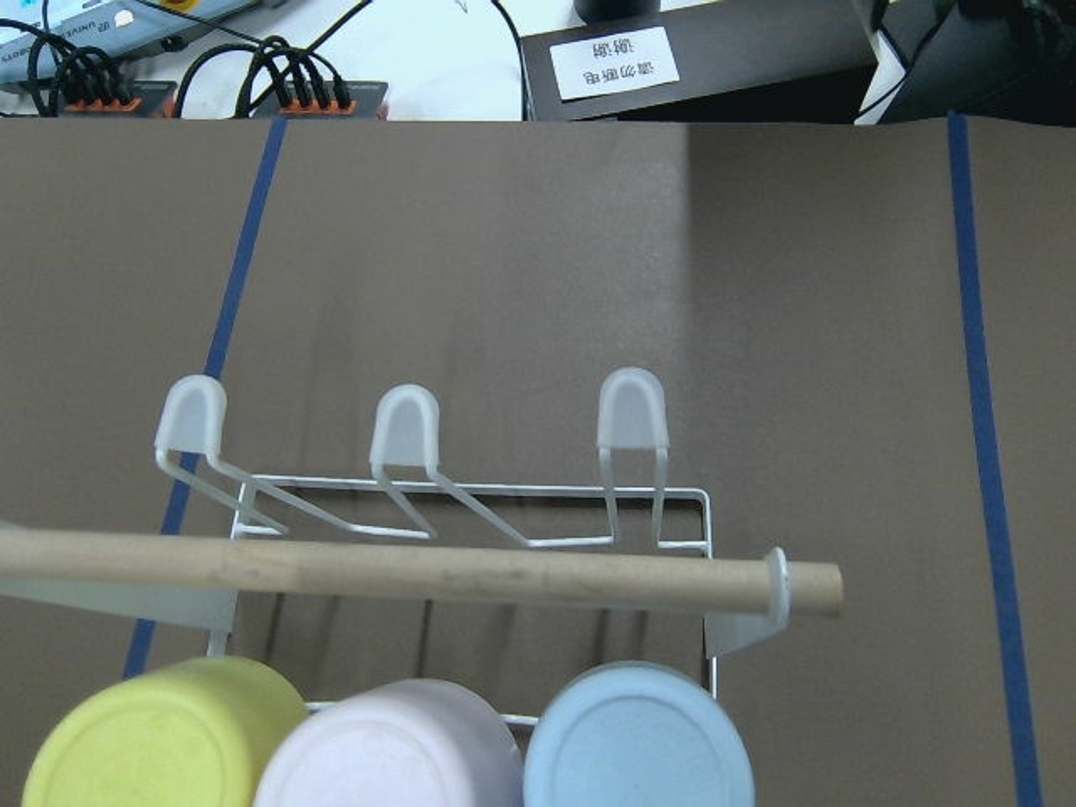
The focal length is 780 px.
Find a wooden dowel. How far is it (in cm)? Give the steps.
Pixel: (266, 564)
Edges: (383, 598), (385, 547)
Apparent size = sqrt((385 - 383)^2 + (598 - 547)^2) = 51 px
Actual size: about 1.3 cm
Distance = focal length * actual size / apparent size = 780 * 1.3 / 51 = 19.9 cm
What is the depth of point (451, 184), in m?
0.457
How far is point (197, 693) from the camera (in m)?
0.211
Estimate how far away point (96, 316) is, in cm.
44.3
